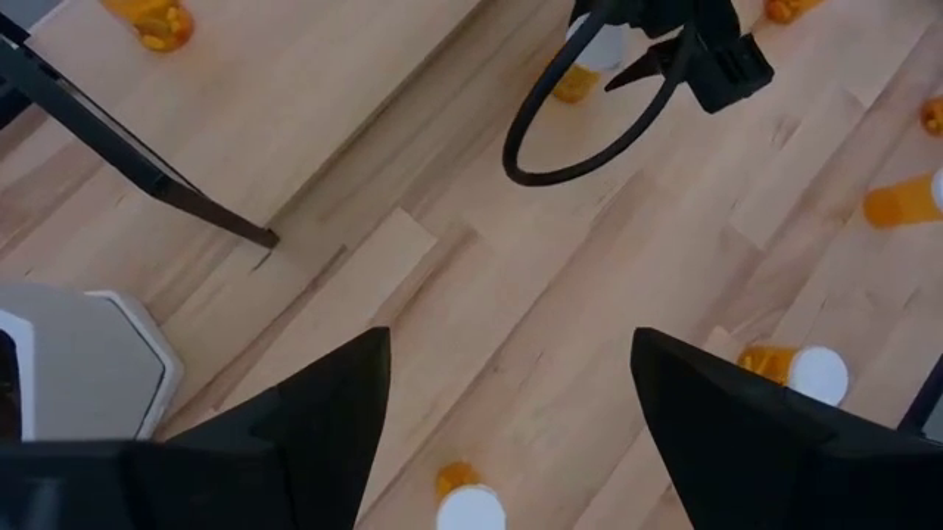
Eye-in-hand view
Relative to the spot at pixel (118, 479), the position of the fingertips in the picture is higher.
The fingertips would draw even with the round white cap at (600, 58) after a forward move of 0.29 m.
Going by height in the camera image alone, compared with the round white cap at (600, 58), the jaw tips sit lower.
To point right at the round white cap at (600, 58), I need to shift 0.08 m right and 0.08 m up.
